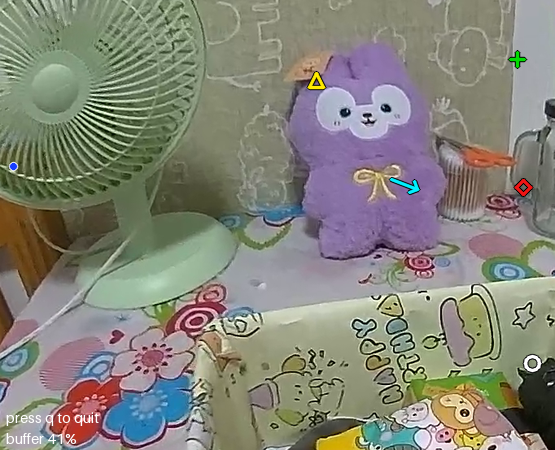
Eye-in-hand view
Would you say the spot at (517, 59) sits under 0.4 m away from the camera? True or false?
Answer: False
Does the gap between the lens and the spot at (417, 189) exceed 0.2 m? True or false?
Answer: True
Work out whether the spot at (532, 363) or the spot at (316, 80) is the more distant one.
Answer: The spot at (316, 80)
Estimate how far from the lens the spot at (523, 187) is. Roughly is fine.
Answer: About 0.49 m
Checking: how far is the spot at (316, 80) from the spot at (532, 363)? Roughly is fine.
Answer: About 0.35 m
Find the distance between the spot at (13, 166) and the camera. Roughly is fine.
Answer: About 0.35 m
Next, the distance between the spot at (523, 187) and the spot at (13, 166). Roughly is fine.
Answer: About 0.48 m
